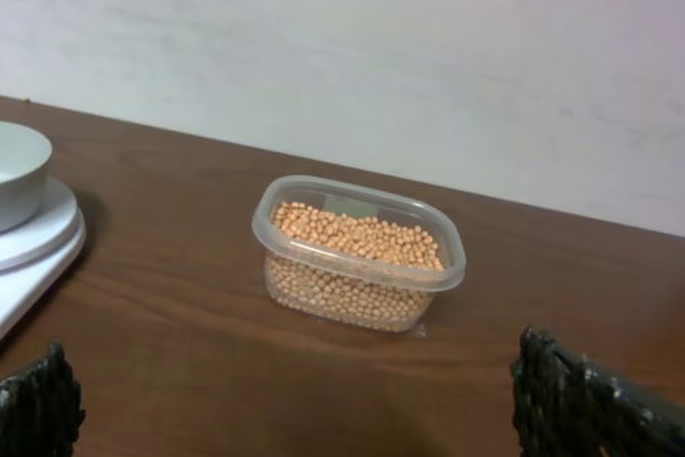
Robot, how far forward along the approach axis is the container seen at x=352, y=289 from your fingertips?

Something like 7.8 in.

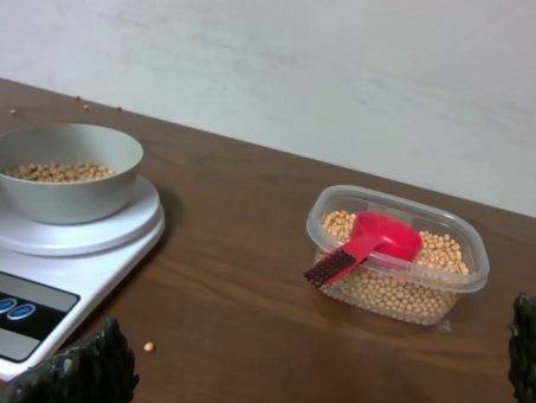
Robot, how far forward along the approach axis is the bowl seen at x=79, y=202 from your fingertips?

Something like 7.9 in.

